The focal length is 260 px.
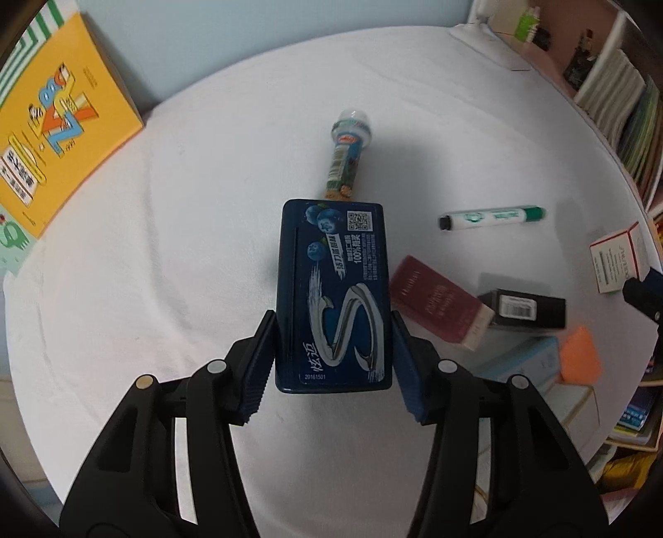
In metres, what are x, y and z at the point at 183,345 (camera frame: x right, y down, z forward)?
(-0.110, 0.065, 0.158)

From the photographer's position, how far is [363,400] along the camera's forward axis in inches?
5.62

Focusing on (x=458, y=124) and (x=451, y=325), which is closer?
(x=451, y=325)

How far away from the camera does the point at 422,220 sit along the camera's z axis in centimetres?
17.6

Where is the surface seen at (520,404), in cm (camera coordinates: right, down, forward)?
(5.4, 4.2, 4.9)

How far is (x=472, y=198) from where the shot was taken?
0.590 feet

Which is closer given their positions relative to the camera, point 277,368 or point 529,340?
point 277,368

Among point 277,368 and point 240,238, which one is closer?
point 277,368

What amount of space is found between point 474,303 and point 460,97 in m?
0.231

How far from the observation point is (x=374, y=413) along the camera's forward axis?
0.459 feet

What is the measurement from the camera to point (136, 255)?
0.596 feet

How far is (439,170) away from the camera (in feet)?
0.618

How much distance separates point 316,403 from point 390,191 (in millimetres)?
158

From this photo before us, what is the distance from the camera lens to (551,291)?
15.3cm

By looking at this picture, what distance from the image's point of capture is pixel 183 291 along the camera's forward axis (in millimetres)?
170

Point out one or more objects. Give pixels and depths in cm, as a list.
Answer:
- white tablecloth (165, 269): 17.6 cm
- dark blue rectangular chewing-gum box (333, 297): 10.6 cm

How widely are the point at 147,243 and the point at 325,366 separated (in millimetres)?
194

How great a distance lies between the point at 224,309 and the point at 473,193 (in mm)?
210
